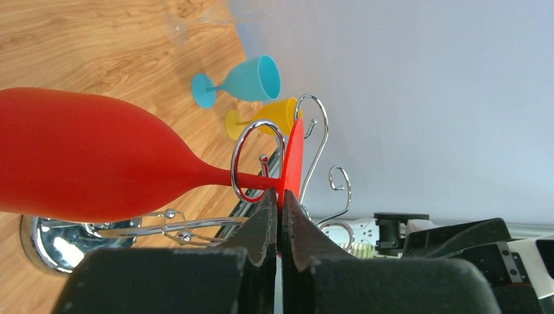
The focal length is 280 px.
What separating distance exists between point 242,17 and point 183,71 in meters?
0.16

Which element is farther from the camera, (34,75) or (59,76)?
(59,76)

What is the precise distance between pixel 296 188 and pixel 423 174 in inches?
29.63

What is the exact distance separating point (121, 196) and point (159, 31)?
0.47m

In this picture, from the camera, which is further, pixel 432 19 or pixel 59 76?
pixel 432 19

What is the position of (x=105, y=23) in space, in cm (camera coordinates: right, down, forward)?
(-26.8, -20.6, 42.3)

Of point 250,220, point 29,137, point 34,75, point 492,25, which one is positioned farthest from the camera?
point 492,25

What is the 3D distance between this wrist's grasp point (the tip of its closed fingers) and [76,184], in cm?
10.1

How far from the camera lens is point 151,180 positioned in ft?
0.49

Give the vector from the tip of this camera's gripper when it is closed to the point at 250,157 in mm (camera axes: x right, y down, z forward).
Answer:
(-84, -22, 612)

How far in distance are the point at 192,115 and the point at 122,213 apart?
0.45m

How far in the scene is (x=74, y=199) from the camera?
0.14m

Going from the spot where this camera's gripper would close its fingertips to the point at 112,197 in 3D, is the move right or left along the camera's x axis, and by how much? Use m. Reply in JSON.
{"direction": "left", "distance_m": 0.087}

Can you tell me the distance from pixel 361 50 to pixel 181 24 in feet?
1.36

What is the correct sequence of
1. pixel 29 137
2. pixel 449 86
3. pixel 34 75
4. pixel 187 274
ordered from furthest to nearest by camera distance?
pixel 449 86 → pixel 34 75 → pixel 29 137 → pixel 187 274

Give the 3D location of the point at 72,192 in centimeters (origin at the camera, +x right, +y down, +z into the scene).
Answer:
(-10.5, 1.6, 14.0)

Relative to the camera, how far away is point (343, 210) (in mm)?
987

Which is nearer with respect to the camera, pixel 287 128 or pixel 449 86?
pixel 287 128

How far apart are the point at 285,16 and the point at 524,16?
49.9cm

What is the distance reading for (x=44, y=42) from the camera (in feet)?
1.16

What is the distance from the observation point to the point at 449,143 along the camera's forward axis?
73.1cm

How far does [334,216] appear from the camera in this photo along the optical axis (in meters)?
0.99

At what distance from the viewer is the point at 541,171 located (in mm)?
686

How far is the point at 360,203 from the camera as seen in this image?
0.95 m

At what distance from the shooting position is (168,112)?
524 mm

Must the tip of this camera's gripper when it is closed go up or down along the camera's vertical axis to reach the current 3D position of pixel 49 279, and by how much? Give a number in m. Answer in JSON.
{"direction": "down", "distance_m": 0.132}

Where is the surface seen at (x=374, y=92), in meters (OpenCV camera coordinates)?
(0.238, -0.174, 0.729)
